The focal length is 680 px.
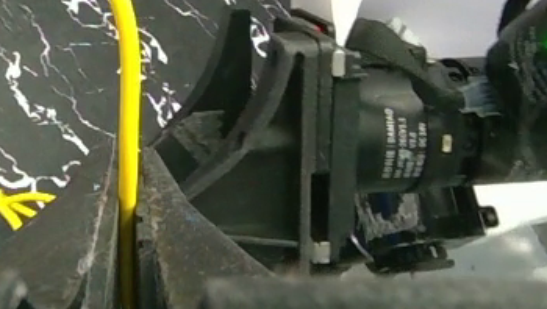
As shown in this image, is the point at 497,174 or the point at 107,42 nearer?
the point at 497,174

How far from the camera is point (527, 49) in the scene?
0.256 m

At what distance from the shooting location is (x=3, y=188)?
16.43 inches

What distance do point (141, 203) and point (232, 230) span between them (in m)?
0.159

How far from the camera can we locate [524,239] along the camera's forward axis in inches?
30.39

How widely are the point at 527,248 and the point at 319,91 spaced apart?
586mm

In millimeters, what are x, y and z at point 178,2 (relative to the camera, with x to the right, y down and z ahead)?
(-81, -131, 568)

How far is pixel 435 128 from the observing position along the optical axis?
29.0cm

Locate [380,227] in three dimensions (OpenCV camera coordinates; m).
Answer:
(0.067, 0.046, 0.472)

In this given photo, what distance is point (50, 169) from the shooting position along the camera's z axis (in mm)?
444

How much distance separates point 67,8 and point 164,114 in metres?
0.111

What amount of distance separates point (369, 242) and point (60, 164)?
0.706ft

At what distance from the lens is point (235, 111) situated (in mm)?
319

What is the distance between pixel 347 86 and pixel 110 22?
12.16 inches

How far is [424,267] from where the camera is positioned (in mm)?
490

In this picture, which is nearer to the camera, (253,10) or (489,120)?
(489,120)

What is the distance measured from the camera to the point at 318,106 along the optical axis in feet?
0.821

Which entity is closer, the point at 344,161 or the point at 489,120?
the point at 344,161

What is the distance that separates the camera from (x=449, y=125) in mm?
292

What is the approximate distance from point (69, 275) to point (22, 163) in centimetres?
38.3

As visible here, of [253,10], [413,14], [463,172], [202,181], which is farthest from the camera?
[413,14]

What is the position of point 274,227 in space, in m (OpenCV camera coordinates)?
(-0.001, 0.027, 0.268)

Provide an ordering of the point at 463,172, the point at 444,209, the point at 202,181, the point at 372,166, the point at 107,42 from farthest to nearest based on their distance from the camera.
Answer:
the point at 107,42 → the point at 444,209 → the point at 463,172 → the point at 372,166 → the point at 202,181
